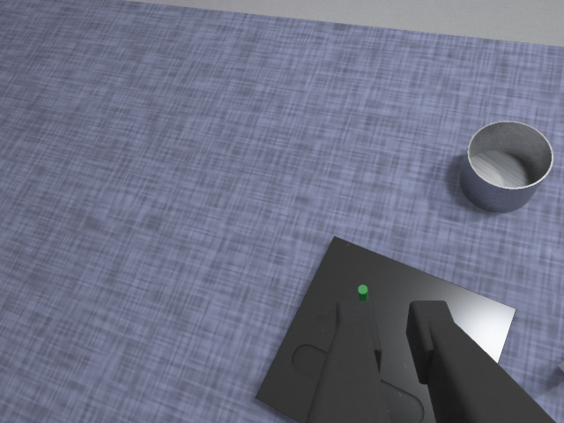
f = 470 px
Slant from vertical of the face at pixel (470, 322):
90 degrees
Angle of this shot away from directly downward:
27 degrees
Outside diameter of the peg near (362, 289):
0.7 cm
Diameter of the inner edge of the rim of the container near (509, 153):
5.9 cm
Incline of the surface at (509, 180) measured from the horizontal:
0 degrees
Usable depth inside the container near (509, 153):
4.3 cm
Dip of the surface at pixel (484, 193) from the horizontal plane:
89 degrees
